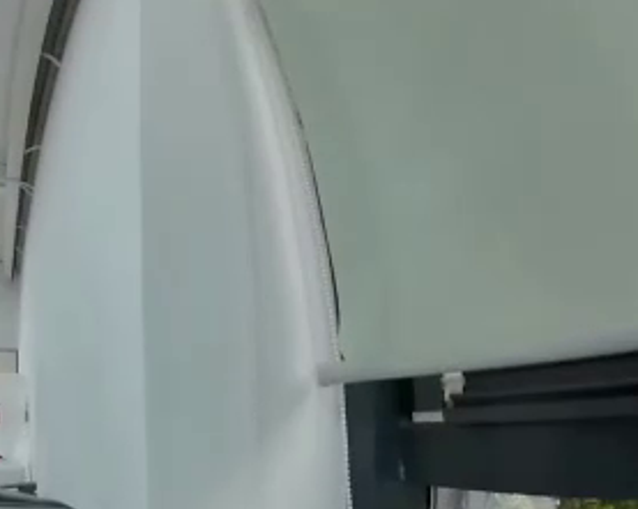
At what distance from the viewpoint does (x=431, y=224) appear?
0.962 ft

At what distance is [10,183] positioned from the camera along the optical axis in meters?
1.888

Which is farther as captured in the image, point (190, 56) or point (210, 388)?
point (190, 56)

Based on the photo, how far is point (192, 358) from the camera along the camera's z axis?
241 millimetres

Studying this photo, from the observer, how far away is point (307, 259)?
38.5 cm

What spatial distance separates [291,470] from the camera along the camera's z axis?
0.897 ft

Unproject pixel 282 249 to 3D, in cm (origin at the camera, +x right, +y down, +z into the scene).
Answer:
(-3.5, -0.5, 36.1)

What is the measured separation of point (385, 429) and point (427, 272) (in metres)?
0.164

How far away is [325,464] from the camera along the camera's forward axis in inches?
12.10

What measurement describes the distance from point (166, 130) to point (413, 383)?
33.5 cm

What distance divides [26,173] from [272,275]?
254.1 centimetres

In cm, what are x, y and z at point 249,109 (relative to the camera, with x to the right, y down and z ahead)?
(-6.9, -17.1, 42.0)

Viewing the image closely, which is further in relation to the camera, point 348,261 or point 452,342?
point 348,261

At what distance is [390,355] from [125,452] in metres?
0.229

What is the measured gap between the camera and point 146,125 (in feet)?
0.972

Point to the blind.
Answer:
(570, 47)

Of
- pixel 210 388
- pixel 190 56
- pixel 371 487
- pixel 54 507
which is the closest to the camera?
pixel 54 507

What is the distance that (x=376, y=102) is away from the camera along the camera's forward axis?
348 mm
